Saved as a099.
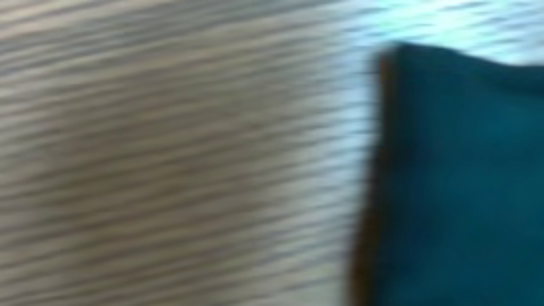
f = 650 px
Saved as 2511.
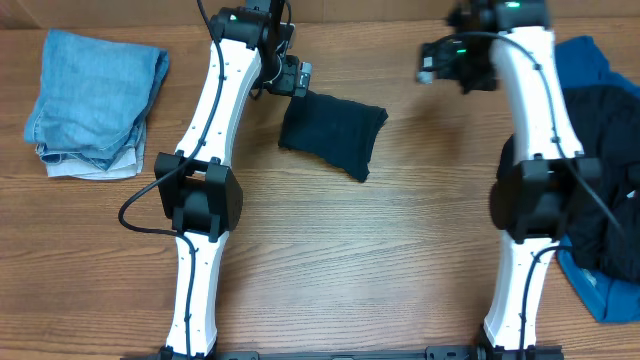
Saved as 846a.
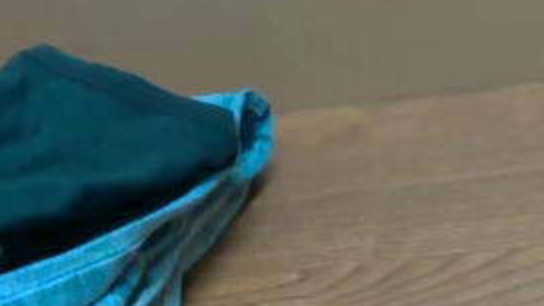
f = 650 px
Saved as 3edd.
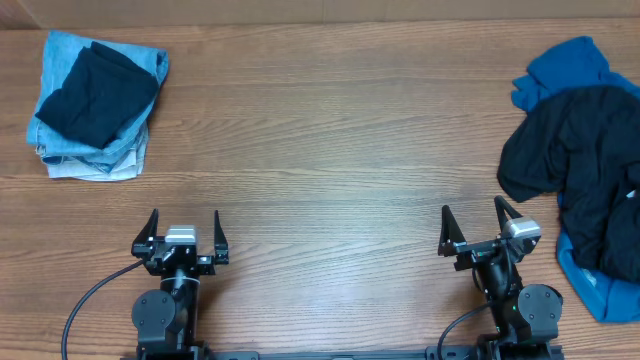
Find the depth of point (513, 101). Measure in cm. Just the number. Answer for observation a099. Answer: 17.7
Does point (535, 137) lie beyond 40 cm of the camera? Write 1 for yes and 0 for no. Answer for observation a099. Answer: 0
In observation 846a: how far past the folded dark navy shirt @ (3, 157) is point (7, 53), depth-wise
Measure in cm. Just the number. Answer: 31.0
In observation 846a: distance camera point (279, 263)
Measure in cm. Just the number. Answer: 42.4
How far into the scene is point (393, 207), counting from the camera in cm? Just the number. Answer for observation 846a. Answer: 45.0
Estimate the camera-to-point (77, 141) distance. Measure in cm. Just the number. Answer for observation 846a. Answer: 36.9
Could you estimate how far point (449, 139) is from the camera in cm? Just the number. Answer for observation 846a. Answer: 52.0
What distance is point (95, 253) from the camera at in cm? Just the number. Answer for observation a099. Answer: 20.0
